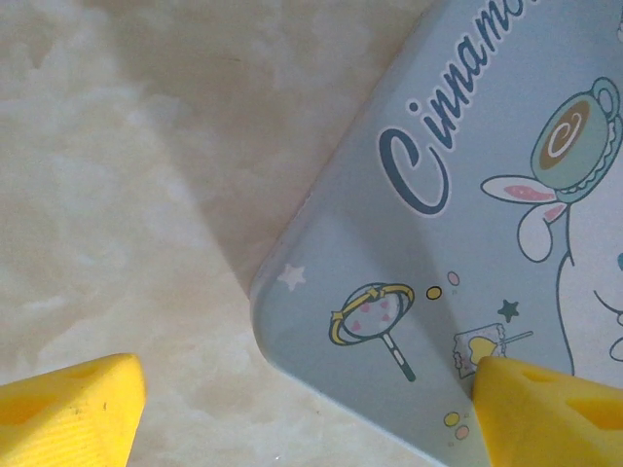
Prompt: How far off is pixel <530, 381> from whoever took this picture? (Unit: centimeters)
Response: Approximately 8.6 centimeters.

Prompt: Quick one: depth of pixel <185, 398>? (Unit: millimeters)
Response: Estimated at 150 millimeters.

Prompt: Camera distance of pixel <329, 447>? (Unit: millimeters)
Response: About 160 millimeters.

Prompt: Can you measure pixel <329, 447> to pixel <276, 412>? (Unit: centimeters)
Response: That's roughly 2.7 centimeters.

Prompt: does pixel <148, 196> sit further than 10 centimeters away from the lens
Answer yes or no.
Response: Yes

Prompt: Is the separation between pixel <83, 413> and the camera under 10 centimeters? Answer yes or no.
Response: Yes

